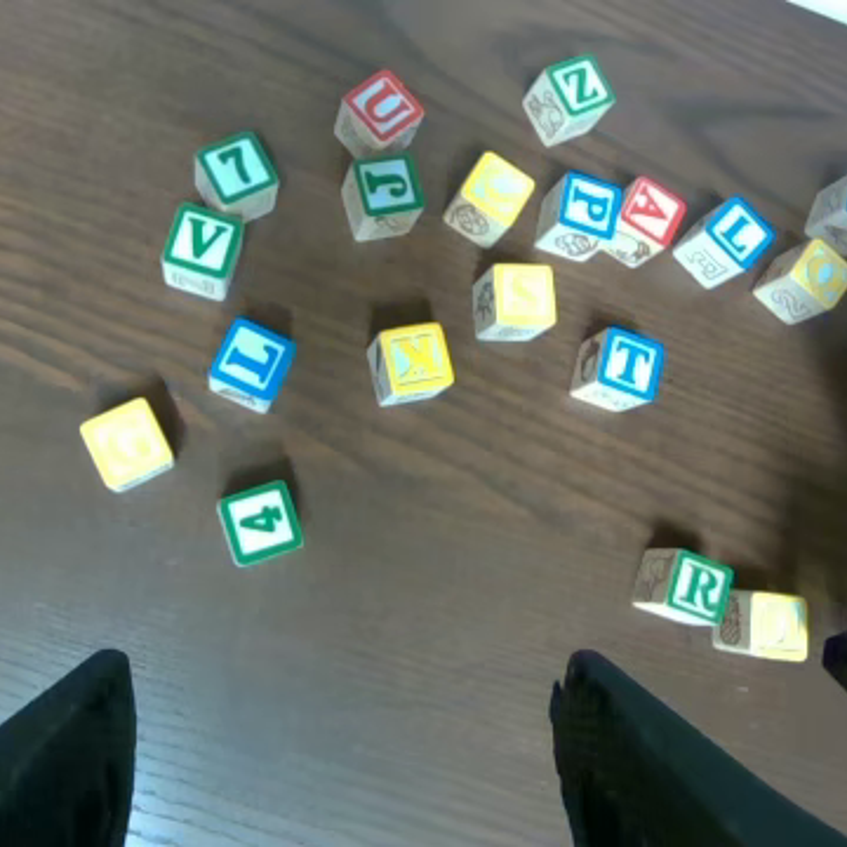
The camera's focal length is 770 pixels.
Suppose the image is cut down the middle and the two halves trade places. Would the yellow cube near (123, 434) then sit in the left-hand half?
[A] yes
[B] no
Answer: [B] no
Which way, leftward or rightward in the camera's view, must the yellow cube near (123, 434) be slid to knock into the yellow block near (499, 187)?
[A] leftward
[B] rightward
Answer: [B] rightward
